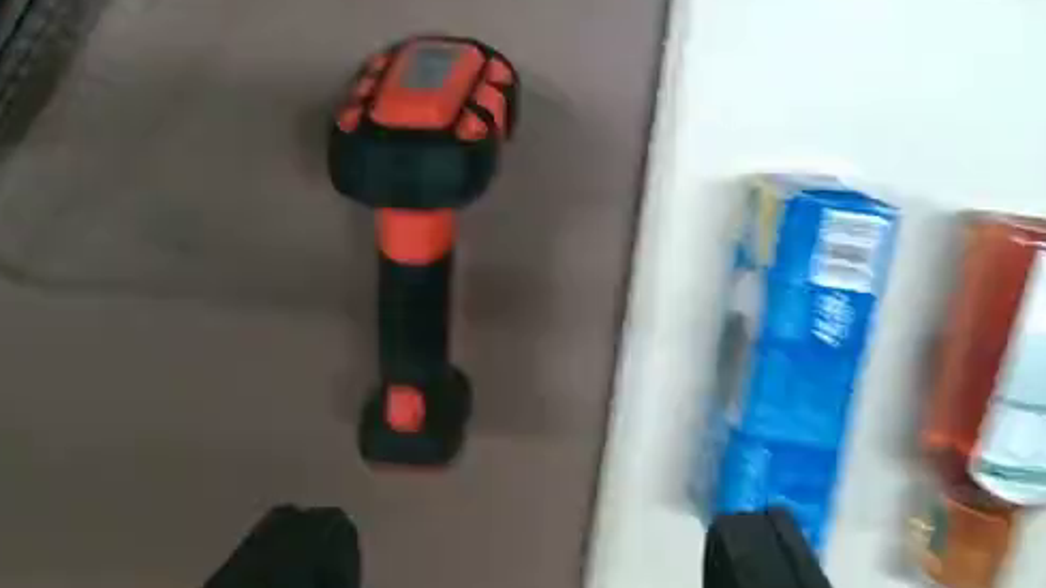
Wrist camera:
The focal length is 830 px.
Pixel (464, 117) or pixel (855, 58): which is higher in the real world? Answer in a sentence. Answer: The one that's higher is pixel (464, 117).
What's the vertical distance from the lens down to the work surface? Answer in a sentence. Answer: The camera is 408 mm above the work surface.
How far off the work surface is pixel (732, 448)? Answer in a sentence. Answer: Measured up from the work surface, pixel (732, 448) is at 53 mm.
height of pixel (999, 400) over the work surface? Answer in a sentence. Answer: Relative to the work surface, the height of pixel (999, 400) is 56 mm.
